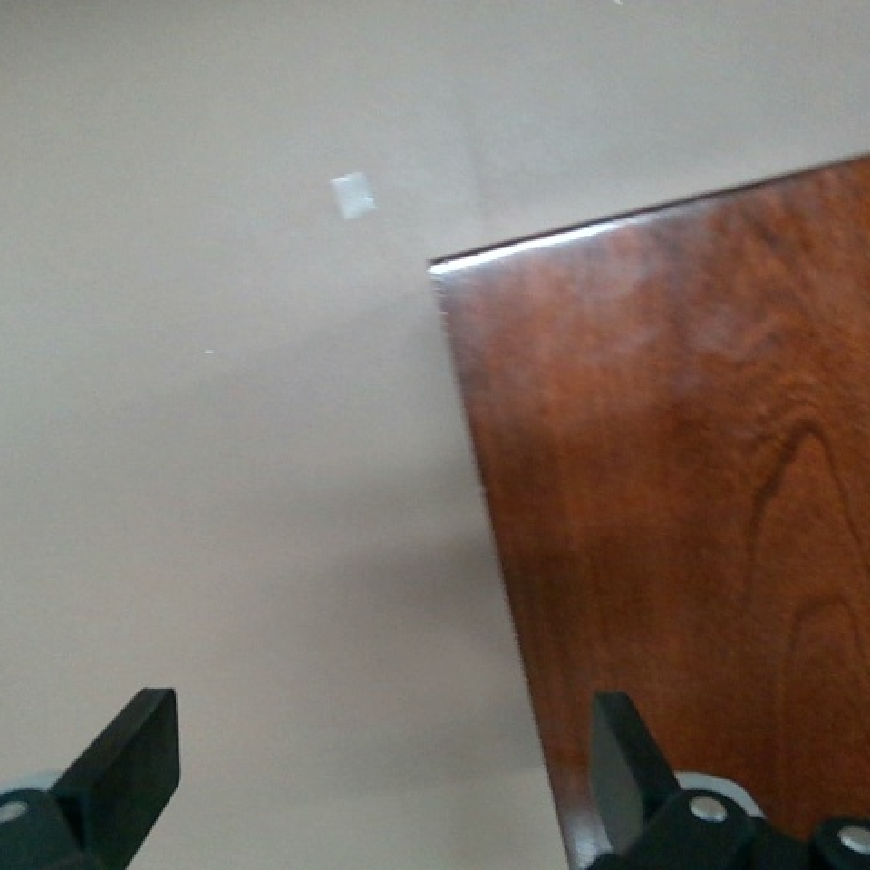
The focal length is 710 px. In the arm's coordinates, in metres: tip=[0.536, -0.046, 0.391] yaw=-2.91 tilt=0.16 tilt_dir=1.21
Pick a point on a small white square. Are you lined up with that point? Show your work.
Small white square: at (354, 191)
Where the gripper would land: (460, 412)
Offset right in the image ≈ -0.077 m
Offset up in the image ≈ 0.168 m
Image right, in the arm's axes = (cos(yaw), sin(yaw)) = (cos(-2.91), sin(-2.91)) = (-0.973, -0.230)
Image up, in the arm's axes = (-sin(yaw), cos(yaw)) = (0.230, -0.973)
Move = offset right · image right + offset up · image up = -0.077 · (-0.973, -0.230) + 0.168 · (0.230, -0.973) = (0.114, -0.146) m
Target = tip + move = (0.536, -0.046) + (0.114, -0.146) = (0.650, -0.192) m
Distance to move = √(0.114² + (-0.146)²) = 0.185 m
Lined up (within 0.02 m)? 0.185 ≥ 0.02, so no
